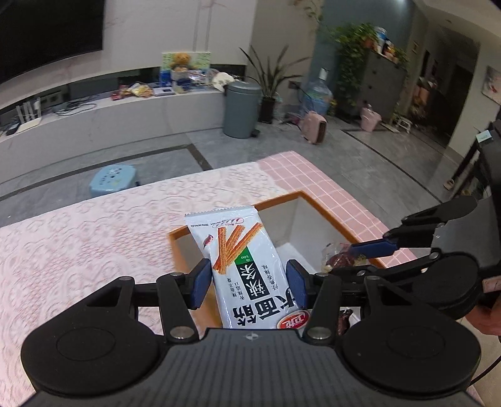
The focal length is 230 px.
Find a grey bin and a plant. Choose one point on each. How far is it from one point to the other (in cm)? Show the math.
Grey bin: at (242, 95), depth ≈ 143.1 cm
Plant: at (270, 78), depth ≈ 172.6 cm
Difference in the image plane ≈ 38.7 cm
Depth difference = 172.6 - 143.1 = 29.5 cm
Distance = √(difference in the image plane² + depth difference²) = √(38.7² + 29.5²) = 48.7 cm
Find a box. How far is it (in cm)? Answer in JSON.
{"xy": [300, 226], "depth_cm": 38.6}
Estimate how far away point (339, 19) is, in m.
1.67
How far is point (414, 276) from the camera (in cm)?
12.3
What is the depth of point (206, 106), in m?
1.55
